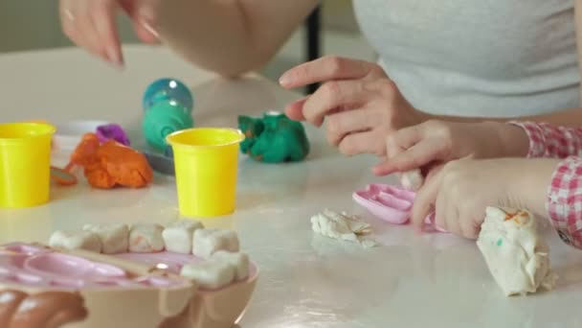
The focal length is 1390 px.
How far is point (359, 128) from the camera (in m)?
1.248
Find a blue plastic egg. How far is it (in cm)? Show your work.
Pixel: (167, 93)
Endpoints: (145, 92), (191, 95)
Span in the image = √((191 − 145)² + (95 − 92)²) = 46 px
Real span ≈ 4.9 cm
Distance = focal length × real span ÷ span in the image = 1390 × 4.9 ÷ 46 = 148.1 cm
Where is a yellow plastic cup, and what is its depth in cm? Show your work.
Pixel: (206, 170)
Endpoints: (206, 128), (206, 216)
Span in the image = 216 − 128 = 88 px
Real span ≈ 7.5 cm
Distance = focal length × real span ÷ span in the image = 1390 × 7.5 ÷ 88 = 118.5 cm
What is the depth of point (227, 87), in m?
1.654
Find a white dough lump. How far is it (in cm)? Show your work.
Pixel: (515, 251)
Endpoints: (491, 207), (536, 290)
Span in the image = √((536 − 491)² + (290 − 207)²) = 94 px
Real span ≈ 6.9 cm
Distance = focal length × real span ÷ span in the image = 1390 × 6.9 ÷ 94 = 102.0 cm
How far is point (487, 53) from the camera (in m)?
1.461
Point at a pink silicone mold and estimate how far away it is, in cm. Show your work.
Pixel: (390, 203)
Endpoints: (355, 191), (445, 230)
Span in the image = √((445 − 355)² + (230 − 191)²) = 98 px
Real span ≈ 8.5 cm
Distance = focal length × real span ÷ span in the image = 1390 × 8.5 ÷ 98 = 120.6 cm
